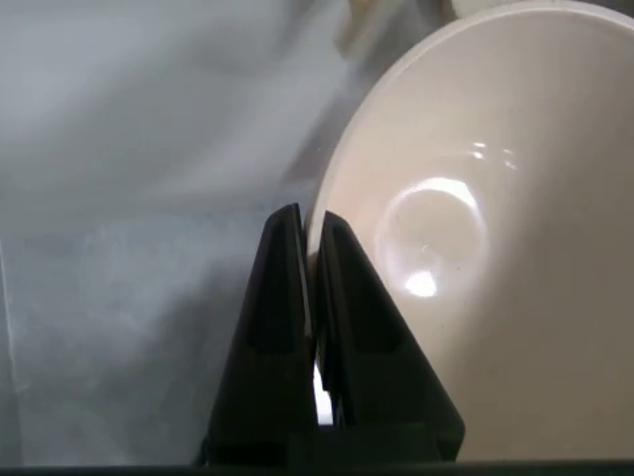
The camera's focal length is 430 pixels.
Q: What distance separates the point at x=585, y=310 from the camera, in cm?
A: ~17.7 cm
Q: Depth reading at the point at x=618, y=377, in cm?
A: ~16.3 cm
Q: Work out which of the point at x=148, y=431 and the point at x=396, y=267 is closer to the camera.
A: The point at x=396, y=267
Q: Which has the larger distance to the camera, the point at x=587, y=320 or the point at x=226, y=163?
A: The point at x=226, y=163
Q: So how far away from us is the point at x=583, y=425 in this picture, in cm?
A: ~15.8 cm
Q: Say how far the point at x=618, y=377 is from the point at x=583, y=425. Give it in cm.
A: ~2.2 cm
